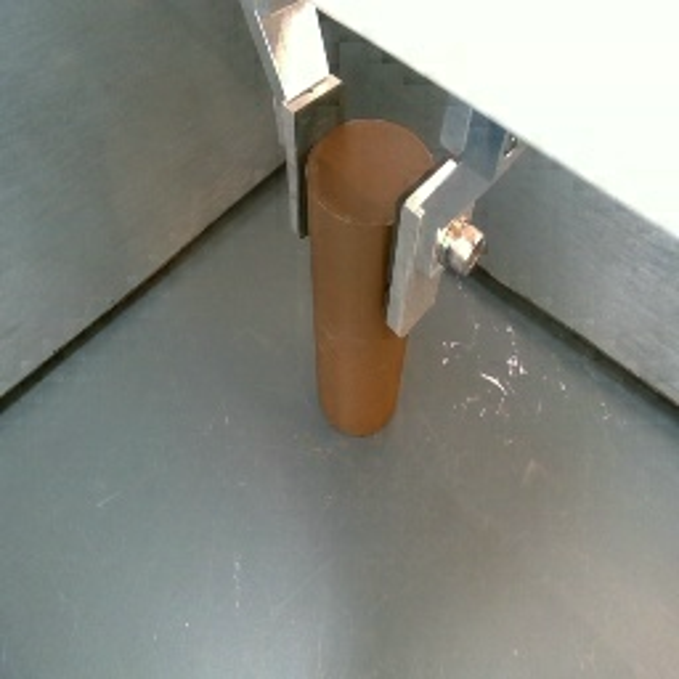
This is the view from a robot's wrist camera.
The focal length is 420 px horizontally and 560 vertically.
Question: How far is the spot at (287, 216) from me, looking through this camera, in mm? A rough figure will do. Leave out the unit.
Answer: 277

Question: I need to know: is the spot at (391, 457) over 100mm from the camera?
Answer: yes

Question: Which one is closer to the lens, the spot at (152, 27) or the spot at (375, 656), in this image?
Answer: spot at (375, 656)

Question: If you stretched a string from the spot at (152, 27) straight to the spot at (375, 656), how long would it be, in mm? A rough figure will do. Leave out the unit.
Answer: 269

